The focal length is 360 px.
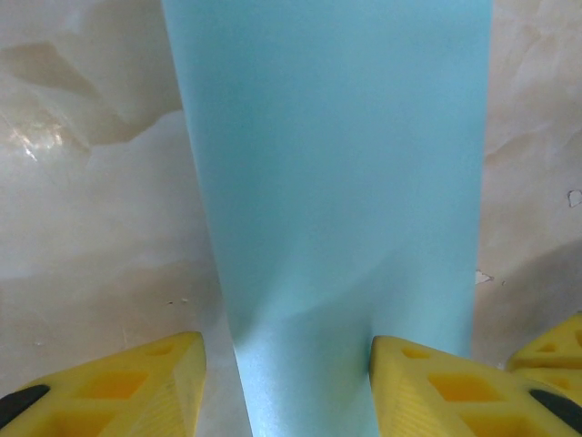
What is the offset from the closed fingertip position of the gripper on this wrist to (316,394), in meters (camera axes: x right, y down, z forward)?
(0.009, 0.018, 0.014)

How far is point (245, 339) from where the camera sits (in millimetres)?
98

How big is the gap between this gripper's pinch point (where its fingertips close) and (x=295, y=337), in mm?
6

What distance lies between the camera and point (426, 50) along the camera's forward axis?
9.4cm

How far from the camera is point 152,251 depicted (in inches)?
3.29

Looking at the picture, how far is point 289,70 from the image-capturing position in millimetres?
81

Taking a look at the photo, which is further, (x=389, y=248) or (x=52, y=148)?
(x=389, y=248)

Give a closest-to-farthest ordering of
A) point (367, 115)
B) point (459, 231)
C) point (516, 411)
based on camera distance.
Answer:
1. point (516, 411)
2. point (367, 115)
3. point (459, 231)

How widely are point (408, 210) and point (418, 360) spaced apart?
44 millimetres

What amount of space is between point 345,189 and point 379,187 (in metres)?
0.011

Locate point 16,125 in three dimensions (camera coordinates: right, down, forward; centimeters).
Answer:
(-5.1, -1.8, 6.7)

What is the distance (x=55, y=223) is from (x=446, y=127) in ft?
0.337

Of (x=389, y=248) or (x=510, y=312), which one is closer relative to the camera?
(x=389, y=248)

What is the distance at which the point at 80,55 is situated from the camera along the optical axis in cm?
6.7

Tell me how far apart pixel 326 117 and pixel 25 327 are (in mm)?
83

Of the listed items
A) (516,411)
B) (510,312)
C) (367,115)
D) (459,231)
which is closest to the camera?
(516,411)

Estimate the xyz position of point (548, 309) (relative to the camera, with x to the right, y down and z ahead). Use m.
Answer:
(0.116, 0.039, 0.155)

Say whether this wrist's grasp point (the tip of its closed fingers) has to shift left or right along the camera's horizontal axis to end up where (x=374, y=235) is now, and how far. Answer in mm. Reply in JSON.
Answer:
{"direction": "right", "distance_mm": 24}

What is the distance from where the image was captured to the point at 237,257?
89mm

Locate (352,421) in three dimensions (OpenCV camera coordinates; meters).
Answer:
(0.022, 0.065, 0.115)

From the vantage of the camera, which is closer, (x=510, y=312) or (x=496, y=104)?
(x=496, y=104)

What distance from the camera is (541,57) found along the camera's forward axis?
4.33 inches

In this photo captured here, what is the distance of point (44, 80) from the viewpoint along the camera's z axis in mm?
66

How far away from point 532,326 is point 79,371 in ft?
0.562

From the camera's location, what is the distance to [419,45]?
0.093m

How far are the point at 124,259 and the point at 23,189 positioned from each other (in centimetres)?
2.4

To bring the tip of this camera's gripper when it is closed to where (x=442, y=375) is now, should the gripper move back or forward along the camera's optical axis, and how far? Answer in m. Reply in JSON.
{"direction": "back", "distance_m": 0.023}
